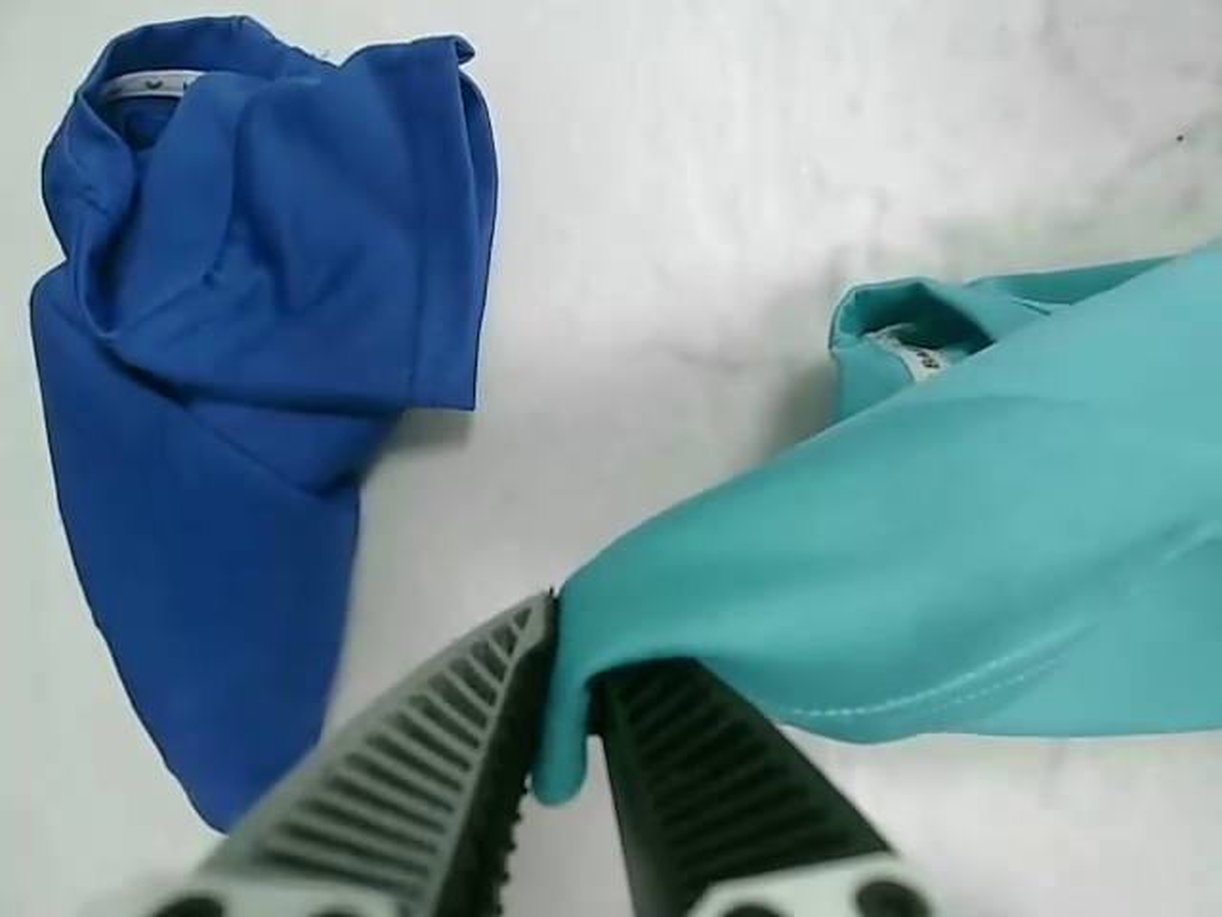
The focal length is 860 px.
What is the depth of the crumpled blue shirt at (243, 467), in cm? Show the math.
Real size ~ 23.2 cm
Edges: (211, 823), (282, 43)
Size in pixels = sqrt((282 - 211)**2 + (823 - 43)**2) = 783 px
Distance from the camera = focal length * real size / size in pixels = 860 * 23.2 / 783 = 25.5 cm
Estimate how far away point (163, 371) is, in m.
0.238
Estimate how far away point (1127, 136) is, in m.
0.201
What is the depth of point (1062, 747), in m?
0.205
